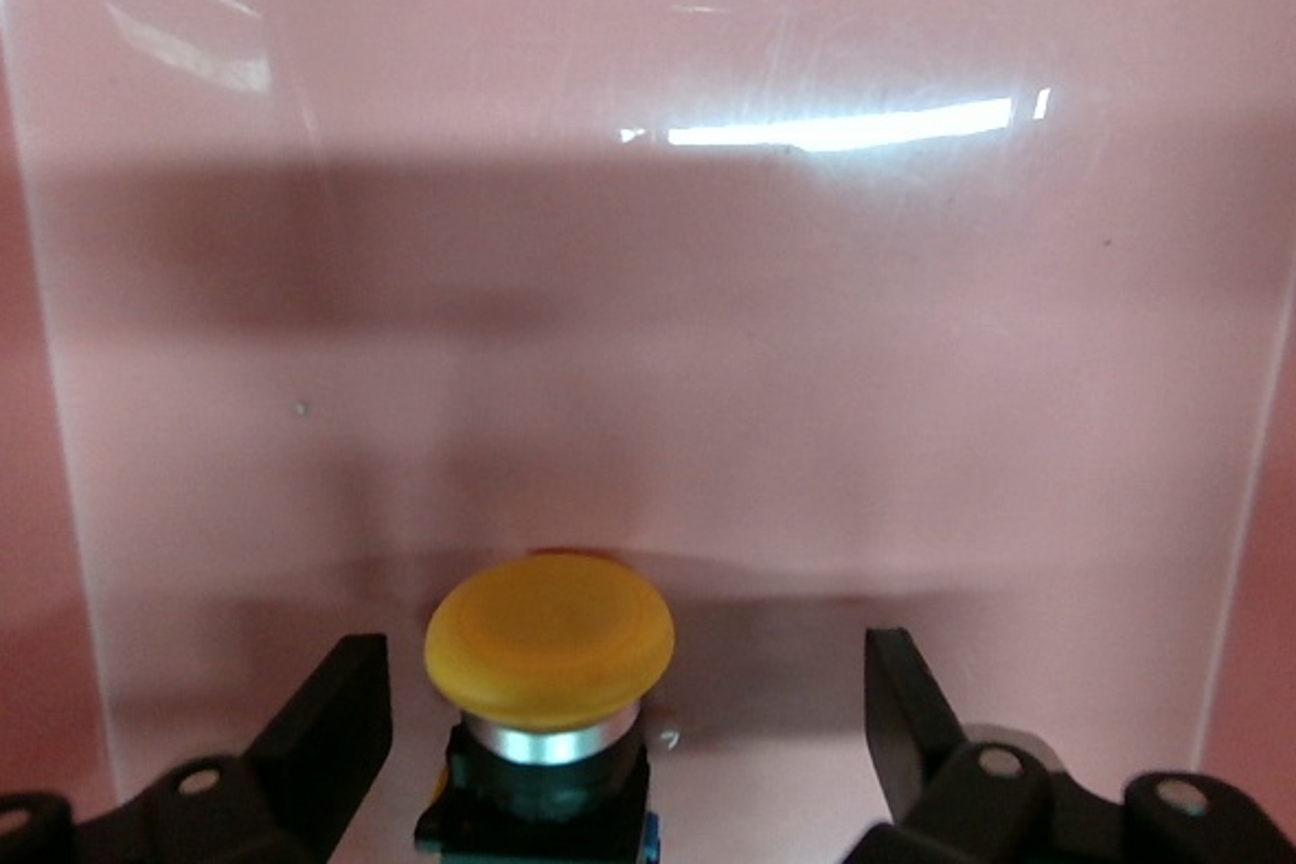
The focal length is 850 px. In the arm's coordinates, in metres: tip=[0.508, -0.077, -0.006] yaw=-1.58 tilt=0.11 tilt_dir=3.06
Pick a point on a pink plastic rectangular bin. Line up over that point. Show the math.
Pink plastic rectangular bin: pixel (840, 218)
Where the gripper would land: (626, 650)
Offset right in the image ≈ 0.037 m
Offset up in the image ≈ 0.083 m
Image right, in the arm's axes = (cos(yaw), sin(yaw)) = (cos(-1.58), sin(-1.58)) = (-0.009, -1.000)
Image up, in the arm's axes = (-sin(yaw), cos(yaw)) = (1.000, -0.009)
Move = offset right * image right + offset up * image up = 0.037 * (-0.009, -1.000) + 0.083 * (1.000, -0.009) = (0.083, -0.038) m
Target = tip + move = (0.508, -0.077) + (0.083, -0.038) = (0.591, -0.115) m
Length of the move = sqrt(0.083^2 + (-0.038)^2) = 0.091 m
Lined up to begin with (within 0.02 m)? 0.091 >= 0.02, so no
